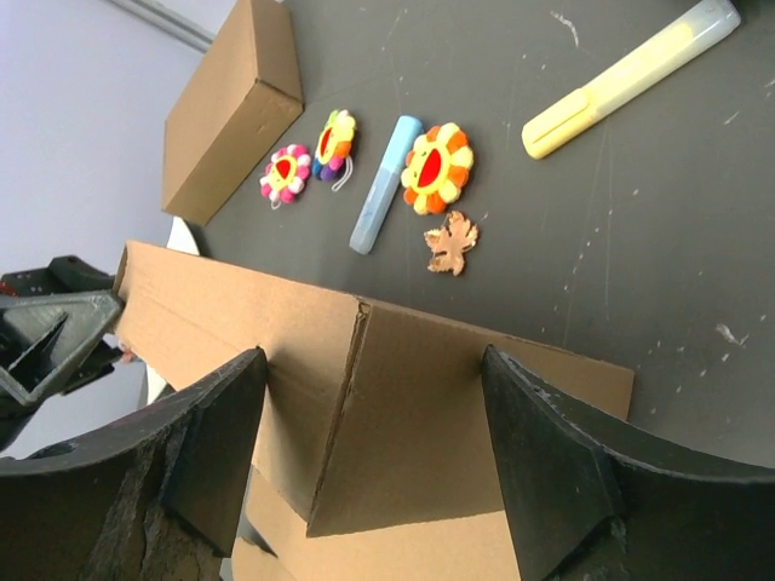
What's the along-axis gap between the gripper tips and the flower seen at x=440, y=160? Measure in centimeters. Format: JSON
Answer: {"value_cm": 21.2}
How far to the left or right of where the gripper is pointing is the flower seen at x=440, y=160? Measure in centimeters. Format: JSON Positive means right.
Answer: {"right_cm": 4.2}
